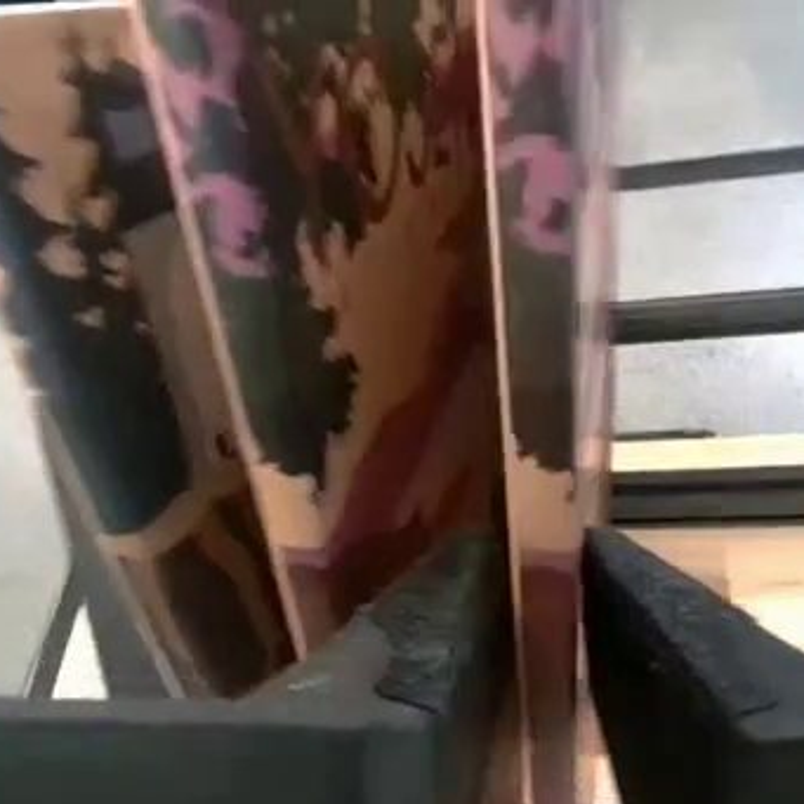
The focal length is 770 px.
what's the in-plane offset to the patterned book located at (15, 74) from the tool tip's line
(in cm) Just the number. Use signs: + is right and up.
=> (-5.3, 6.3)
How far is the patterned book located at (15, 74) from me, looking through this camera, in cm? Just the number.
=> 7.2
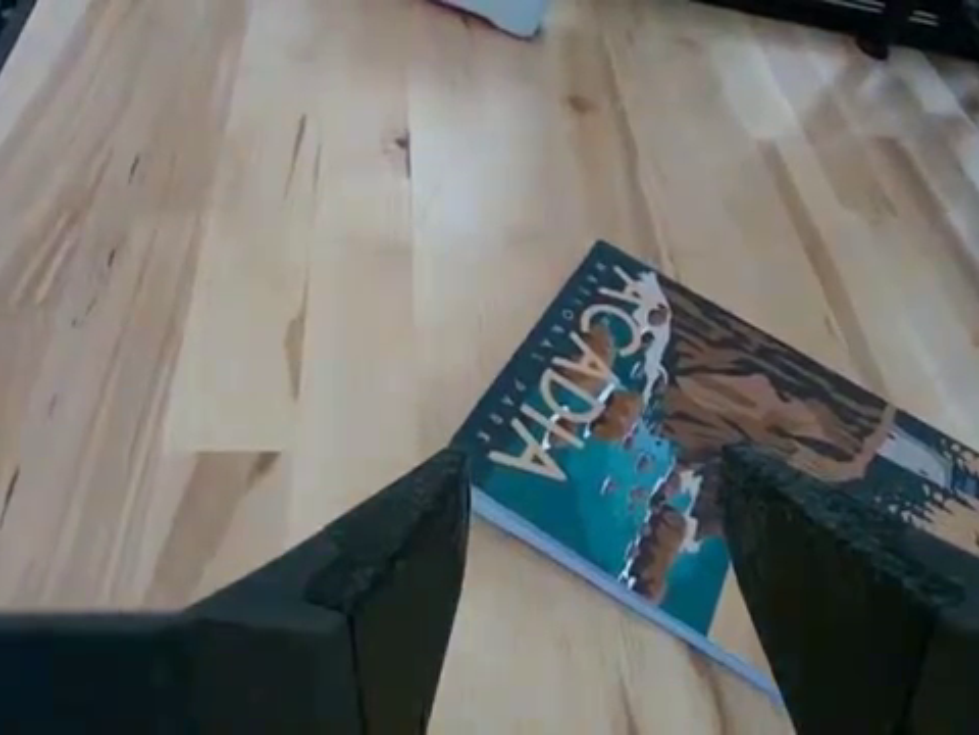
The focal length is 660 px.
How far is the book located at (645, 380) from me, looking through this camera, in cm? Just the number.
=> 29.0
